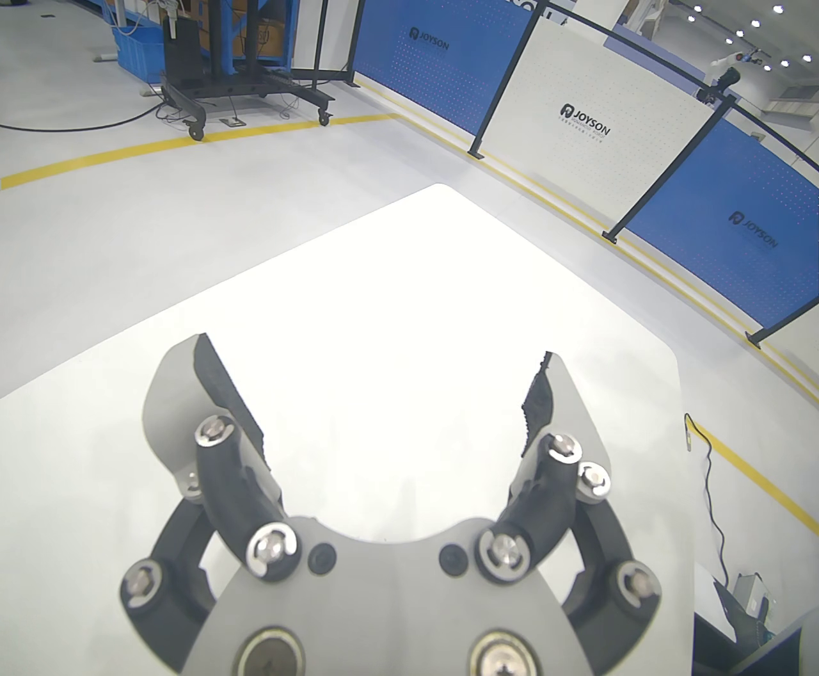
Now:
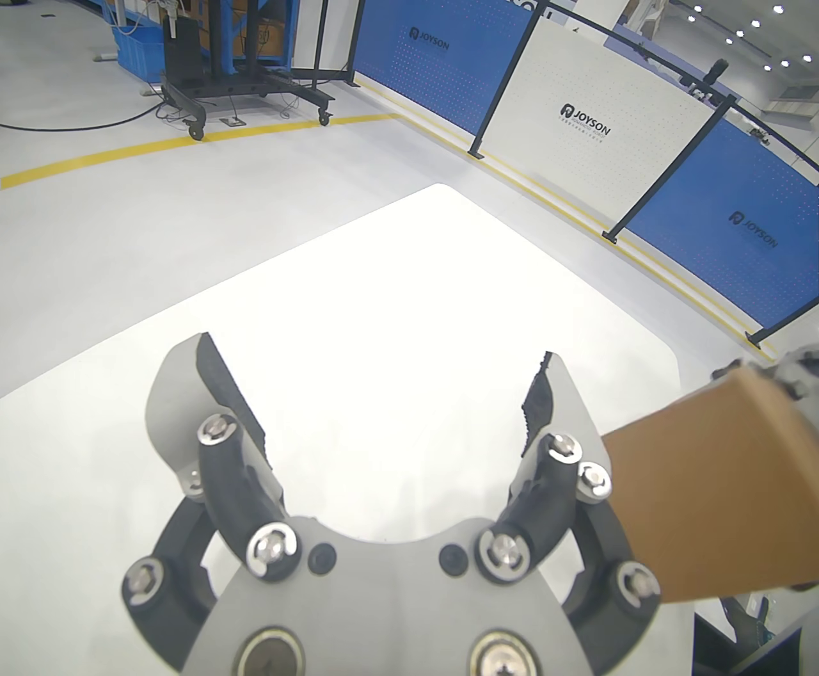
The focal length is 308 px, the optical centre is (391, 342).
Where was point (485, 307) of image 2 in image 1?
[484, 307]
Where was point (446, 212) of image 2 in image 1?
[445, 213]
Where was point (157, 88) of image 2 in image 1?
[157, 89]
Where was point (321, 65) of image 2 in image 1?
[321, 65]
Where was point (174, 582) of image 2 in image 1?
[173, 584]
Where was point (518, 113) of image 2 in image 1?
[518, 113]
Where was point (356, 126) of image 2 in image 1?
[356, 126]
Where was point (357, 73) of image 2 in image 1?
[357, 73]
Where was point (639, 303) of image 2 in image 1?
[639, 303]
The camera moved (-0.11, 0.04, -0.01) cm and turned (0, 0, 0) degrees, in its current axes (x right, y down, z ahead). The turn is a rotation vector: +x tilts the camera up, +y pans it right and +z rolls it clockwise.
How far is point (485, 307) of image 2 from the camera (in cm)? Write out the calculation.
Match in image 1: (484, 307)
Lens distortion: small
With the camera's turn undone = (484, 307) rotated by (0, 0, 0) degrees = (484, 307)
Parallax in x = 484 - 485 = -1 px, too small to triangulate
Depth ≈ 44.7 cm
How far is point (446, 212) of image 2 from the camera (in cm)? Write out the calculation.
Match in image 1: (445, 213)
Lens distortion: small
With the camera's turn undone = (445, 213) rotated by (0, 0, 0) degrees = (445, 213)
Parallax in x = 445 - 446 = -1 px, too small to triangulate
Depth ≈ 57.6 cm
